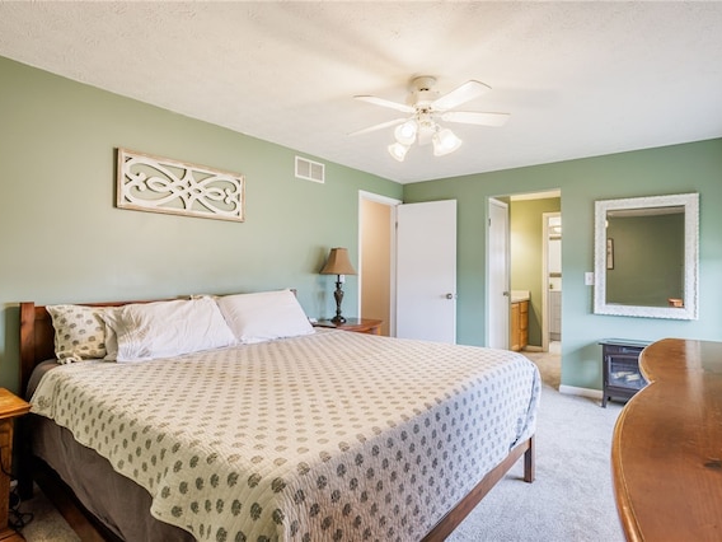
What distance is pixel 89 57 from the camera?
219 cm

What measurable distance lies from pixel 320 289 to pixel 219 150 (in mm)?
1644

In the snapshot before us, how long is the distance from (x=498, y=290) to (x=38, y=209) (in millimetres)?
4586

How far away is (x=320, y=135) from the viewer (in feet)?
11.2

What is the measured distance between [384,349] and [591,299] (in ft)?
8.54

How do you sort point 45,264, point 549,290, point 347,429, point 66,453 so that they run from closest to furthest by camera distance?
1. point 347,429
2. point 66,453
3. point 45,264
4. point 549,290

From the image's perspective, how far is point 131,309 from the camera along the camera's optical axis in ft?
7.66

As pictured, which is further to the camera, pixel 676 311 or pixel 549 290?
pixel 549 290

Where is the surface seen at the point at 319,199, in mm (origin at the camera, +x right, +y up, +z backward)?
(-423, 735, -4108)

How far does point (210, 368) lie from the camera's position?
2025 mm

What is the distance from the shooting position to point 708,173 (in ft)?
11.3

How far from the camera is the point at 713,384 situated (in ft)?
3.82

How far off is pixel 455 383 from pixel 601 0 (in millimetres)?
1725

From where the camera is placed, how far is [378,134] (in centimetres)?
339

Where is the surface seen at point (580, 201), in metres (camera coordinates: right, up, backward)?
(2.20, 0.69, -4.03)

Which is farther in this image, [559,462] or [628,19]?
[559,462]

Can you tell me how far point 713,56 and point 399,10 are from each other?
1711mm

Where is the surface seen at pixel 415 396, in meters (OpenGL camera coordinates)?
(0.21, -0.49, -1.59)

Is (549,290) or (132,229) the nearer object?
(132,229)

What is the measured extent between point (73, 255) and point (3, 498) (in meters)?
1.29

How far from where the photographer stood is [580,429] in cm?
315

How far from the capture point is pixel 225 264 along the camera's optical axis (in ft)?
10.7

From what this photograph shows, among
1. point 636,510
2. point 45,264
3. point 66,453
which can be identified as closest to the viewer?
point 636,510
